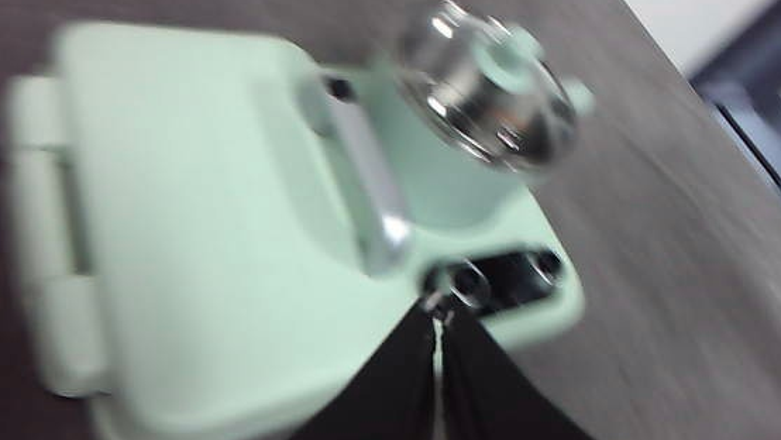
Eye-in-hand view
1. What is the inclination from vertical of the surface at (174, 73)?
About 89°
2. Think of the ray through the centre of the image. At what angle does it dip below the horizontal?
About 46°
